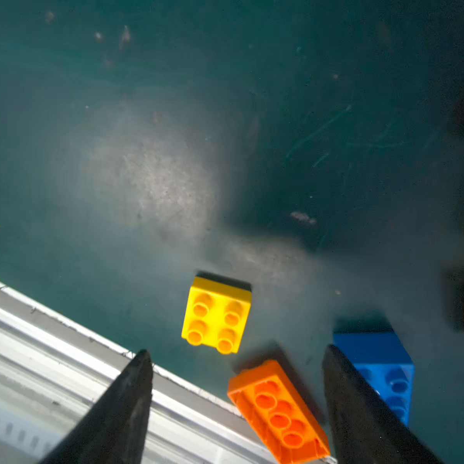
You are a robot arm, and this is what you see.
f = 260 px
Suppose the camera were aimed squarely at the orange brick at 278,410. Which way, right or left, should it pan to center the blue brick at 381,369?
right
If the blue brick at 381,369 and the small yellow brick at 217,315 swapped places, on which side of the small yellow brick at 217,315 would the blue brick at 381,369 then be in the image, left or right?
left
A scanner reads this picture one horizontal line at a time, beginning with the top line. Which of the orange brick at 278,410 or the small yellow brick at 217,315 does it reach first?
the small yellow brick
